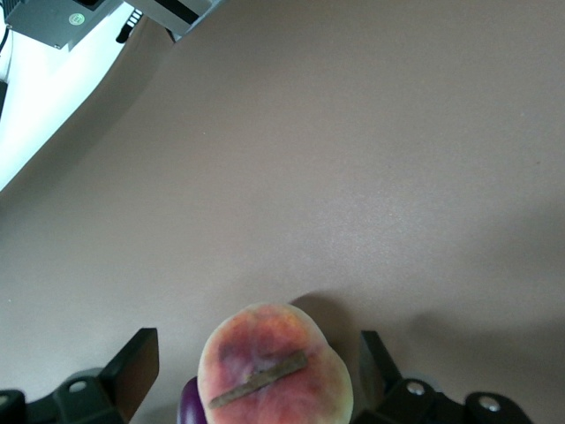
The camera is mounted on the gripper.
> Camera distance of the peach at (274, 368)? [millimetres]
149
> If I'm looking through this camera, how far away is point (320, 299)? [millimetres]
207
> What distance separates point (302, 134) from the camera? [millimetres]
221
